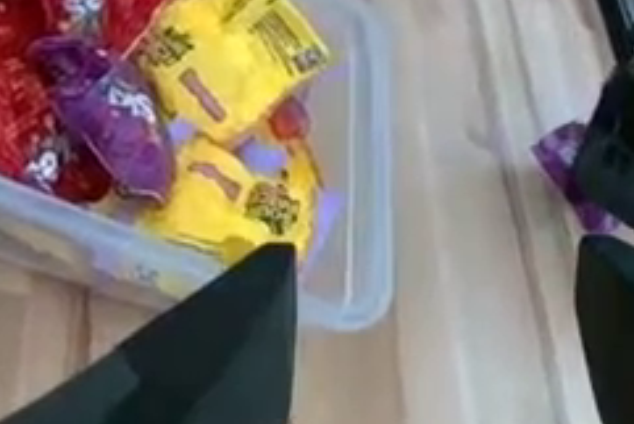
Prompt: If this photo were flipped left to right, which half would the purple packet located at <98, 85> appear in, right or left?
Response: right

Prompt: From the camera's view, which of the two is not the rightmost: the purple packet located at <98, 85> or the candy located at <232, 51>?
Response: the purple packet

